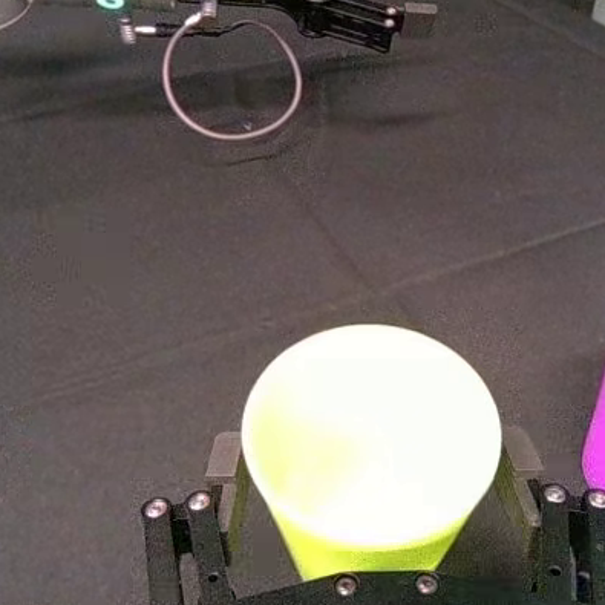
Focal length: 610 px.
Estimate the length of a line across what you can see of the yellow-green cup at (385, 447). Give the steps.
Physical size: about 6.6 cm
Edges: (245, 460), (499, 437)
Apparent size = sqrt((499 - 245)^2 + (460 - 437)^2) = 255 px
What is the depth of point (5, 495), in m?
0.223
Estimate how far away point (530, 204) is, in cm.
35.2
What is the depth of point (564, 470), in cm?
22.9
